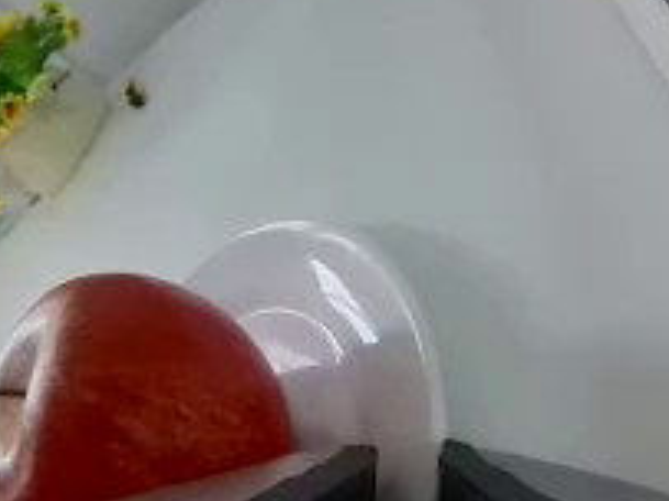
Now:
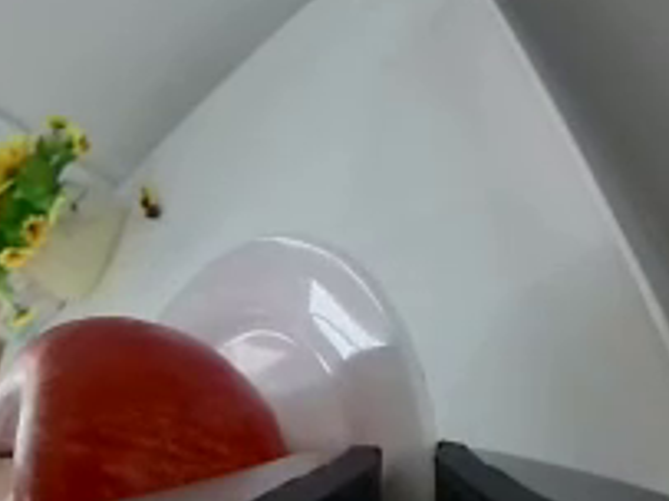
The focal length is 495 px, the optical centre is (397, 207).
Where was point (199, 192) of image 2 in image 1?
[190, 86]
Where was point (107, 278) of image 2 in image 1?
[82, 169]
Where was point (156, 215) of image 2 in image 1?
[140, 105]
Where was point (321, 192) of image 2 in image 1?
[320, 66]
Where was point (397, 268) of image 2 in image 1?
[398, 133]
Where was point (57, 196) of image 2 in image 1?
[39, 75]
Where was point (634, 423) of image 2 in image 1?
out of view
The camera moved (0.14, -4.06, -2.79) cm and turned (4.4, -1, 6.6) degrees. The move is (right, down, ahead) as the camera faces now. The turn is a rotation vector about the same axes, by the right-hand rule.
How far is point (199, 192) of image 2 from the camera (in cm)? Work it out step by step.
Match in image 1: (190, 86)
Lens distortion: too large to triangulate
Depth by eye ≈ 40.3 cm
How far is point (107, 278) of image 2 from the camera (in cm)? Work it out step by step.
Match in image 1: (82, 169)
Lens distortion: too large to triangulate
Depth by eye ≈ 46.0 cm
